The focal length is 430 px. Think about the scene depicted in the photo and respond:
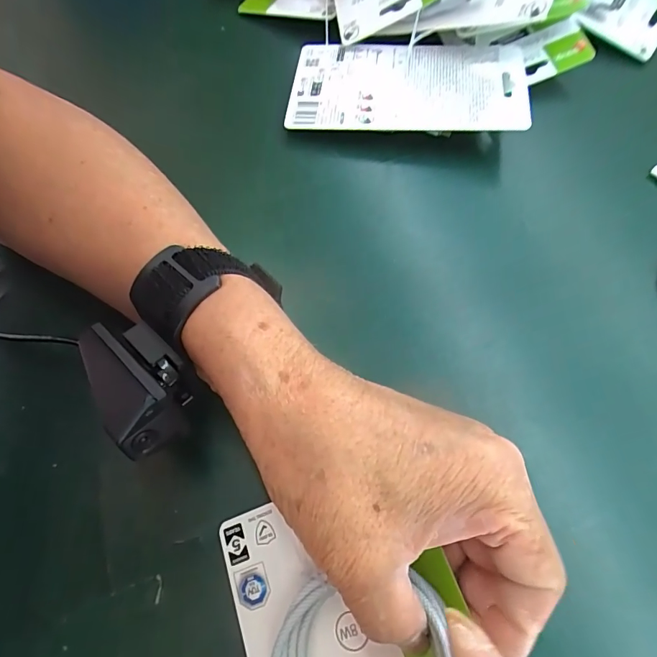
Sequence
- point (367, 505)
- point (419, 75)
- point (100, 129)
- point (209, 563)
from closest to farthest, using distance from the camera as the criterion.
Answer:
point (367, 505)
point (209, 563)
point (100, 129)
point (419, 75)

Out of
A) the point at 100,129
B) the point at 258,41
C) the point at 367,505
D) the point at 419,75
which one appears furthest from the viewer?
the point at 258,41

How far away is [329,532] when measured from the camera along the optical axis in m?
0.146

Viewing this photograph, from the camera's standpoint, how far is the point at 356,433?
150mm

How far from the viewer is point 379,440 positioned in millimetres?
150

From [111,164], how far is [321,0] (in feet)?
0.876

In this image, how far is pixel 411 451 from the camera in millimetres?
150

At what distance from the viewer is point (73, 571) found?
0.210 metres

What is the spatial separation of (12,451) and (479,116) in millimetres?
362

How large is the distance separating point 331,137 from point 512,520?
0.933 feet

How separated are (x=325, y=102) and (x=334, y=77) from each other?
0.026m

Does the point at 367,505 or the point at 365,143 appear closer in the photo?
the point at 367,505

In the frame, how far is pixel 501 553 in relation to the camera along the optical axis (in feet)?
0.500

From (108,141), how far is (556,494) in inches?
11.80

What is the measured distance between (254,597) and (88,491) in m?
0.103

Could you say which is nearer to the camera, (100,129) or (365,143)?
(100,129)

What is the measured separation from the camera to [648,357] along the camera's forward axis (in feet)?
0.838

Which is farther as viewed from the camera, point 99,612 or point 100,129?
point 100,129

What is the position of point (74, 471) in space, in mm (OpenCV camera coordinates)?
(-136, 76, 229)

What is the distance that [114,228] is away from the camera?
7.98 inches

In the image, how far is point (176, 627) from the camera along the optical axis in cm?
19.9

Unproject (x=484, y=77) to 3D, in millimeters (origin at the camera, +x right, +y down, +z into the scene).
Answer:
(116, -187, 320)

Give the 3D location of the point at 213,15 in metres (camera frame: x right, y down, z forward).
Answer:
(-0.111, -0.303, 0.414)
